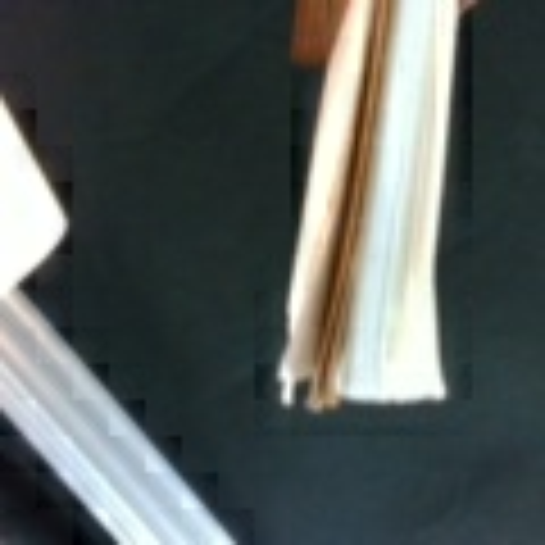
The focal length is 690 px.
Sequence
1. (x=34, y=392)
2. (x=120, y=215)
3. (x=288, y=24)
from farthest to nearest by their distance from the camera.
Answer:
(x=120, y=215)
(x=288, y=24)
(x=34, y=392)

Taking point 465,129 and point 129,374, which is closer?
point 465,129

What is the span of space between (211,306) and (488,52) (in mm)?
296

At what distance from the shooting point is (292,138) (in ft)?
1.716

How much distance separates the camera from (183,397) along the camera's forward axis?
25.02 inches

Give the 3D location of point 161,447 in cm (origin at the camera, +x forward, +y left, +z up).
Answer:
(66.4, 12.8, -14.8)

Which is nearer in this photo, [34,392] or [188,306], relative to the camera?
[34,392]

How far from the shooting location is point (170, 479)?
45.4 centimetres

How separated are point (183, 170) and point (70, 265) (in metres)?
0.151

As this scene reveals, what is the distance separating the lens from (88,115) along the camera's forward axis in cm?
57.5

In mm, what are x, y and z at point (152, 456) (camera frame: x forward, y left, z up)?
(452, 93, -106)

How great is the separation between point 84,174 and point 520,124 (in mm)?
356

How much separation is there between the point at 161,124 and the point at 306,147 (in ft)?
0.406

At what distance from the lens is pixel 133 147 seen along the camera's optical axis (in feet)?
1.871

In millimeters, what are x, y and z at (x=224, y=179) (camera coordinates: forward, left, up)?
(552, 56, 92)

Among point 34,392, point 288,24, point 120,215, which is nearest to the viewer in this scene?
point 34,392

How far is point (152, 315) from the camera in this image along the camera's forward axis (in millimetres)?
618

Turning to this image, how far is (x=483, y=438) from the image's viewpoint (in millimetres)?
556

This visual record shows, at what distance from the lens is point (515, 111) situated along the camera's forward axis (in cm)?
45.8

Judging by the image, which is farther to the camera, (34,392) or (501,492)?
(501,492)

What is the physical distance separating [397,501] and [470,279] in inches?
8.56

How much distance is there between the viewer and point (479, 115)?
0.467m

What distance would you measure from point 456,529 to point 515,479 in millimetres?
73
